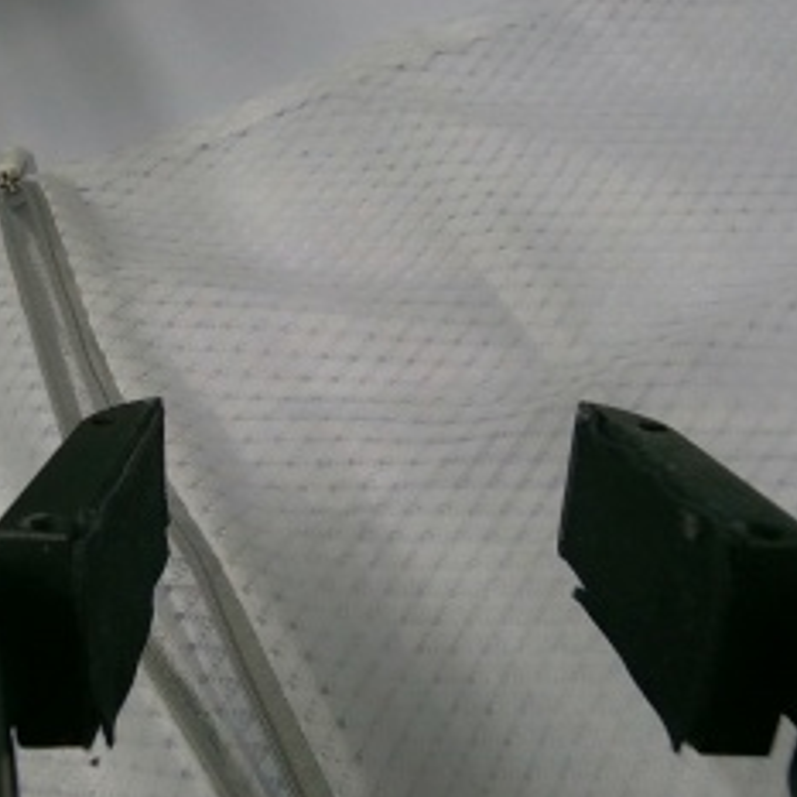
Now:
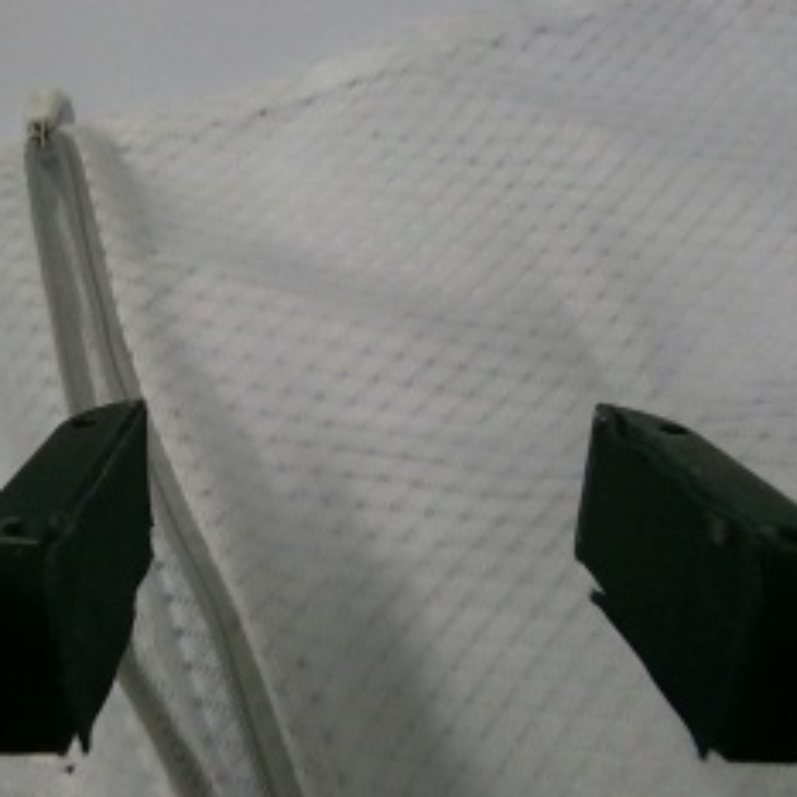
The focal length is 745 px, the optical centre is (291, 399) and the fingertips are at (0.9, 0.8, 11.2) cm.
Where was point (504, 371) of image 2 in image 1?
[437, 338]
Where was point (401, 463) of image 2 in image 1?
[354, 424]
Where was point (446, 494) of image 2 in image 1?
[395, 445]
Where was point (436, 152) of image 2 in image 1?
[359, 162]
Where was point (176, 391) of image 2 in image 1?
[148, 382]
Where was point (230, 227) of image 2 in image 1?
[185, 244]
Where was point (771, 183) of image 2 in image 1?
[651, 157]
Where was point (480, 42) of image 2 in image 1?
[387, 68]
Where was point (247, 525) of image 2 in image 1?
[220, 486]
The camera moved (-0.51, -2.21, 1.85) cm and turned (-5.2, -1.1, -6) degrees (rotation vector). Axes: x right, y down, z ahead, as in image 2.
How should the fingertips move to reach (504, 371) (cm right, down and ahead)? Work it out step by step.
Match in image 1: (437, 338)
Lens distortion: small
Without the rotation = (437, 338) rotated by (5.2, 1.1, 6) degrees = (463, 286)
Disparity in y = 286 - 371 = -85 px
Pixels from centre = 286 - 399 = -113 px
Depth = (focal length * move down - pixels from centre * move ahead) / disparity = (745 * (-2.21) - (-113) * 1.85) / (-85) = (-1646.45 - (-209.05)) / (-85) = -1437.4 / (-85) = 16.9 cm
Right of the camera = (x - centre x) * depth / focal length = (504 - 291) * 16.9 / 745 = 4.8 cm
Down from the camera = (y - centre y) * depth / focal length = (371 - 399) * 16.9 / 745 = -0.6 cm
From the fingertips = (right, down, depth) - fingertips = (4.8, -0.6, 16.9) - (0.9, 0.8, 11.2) = (3.9, -1.4, 5.7) cm
Would the fingertips close on that exact spot? no
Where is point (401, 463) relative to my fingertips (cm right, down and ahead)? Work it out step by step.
Match in image 1: (354, 424)
Lens distortion: small
Without the rotation = (354, 424) rotated by (5.2, 1.1, 6) degrees = (369, 364)
Disparity in y = 364 - 463 = -99 px
Pixels from centre = 364 - 399 = -35 px
Depth = (focal length * move down - pixels from centre * move ahead) / disparity = (745 * (-2.21) - (-35) * 1.85) / (-99) = (-1646.45 - (-64.75)) / (-99) = -1581.7 / (-99) = 16.0 cm
Right of the camera = (x - centre x) * depth / focal length = (401 - 291) * 16.0 / 745 = 2.4 cm
Down from the camera = (y - centre y) * depth / focal length = (463 - 399) * 16.0 / 745 = 1.4 cm
From the fingertips = (right, down, depth) - fingertips = (2.4, 1.4, 16.0) - (0.9, 0.8, 11.2) = (1.5, 0.6, 4.8) cm
Would the fingertips close on that exact spot? no
